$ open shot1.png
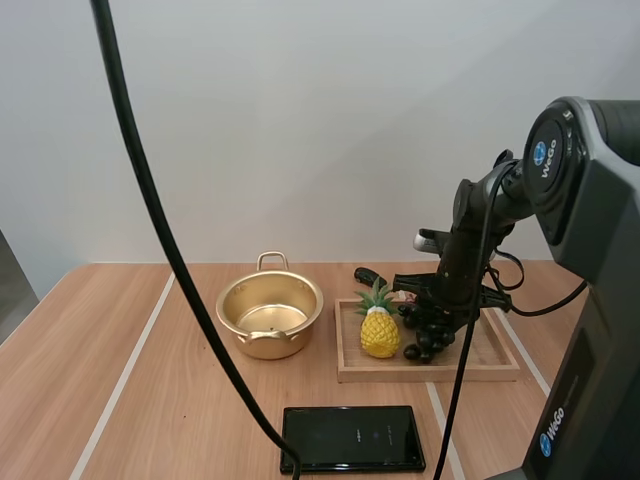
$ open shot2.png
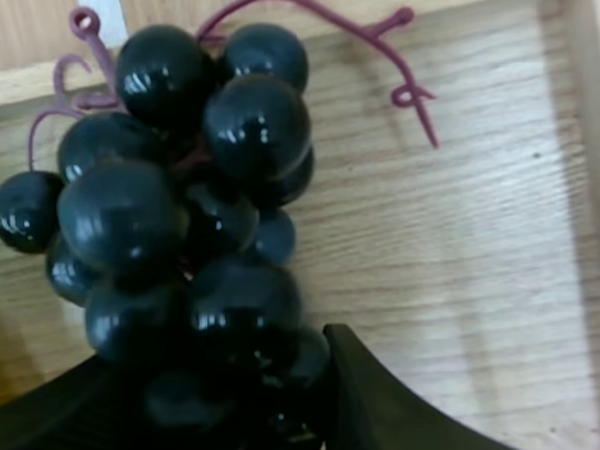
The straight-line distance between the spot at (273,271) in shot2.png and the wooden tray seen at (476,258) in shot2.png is 7.0 cm.
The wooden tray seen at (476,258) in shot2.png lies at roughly 13.5 cm from the camera.
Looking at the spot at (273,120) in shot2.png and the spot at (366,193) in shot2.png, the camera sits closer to the spot at (273,120) in shot2.png.
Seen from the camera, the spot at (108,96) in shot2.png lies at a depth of 12.4 cm.
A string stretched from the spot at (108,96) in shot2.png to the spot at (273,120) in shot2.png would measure 6.3 cm.
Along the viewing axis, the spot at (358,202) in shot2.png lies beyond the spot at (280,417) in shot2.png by 3.9 cm.
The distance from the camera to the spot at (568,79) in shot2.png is 12.6 cm.
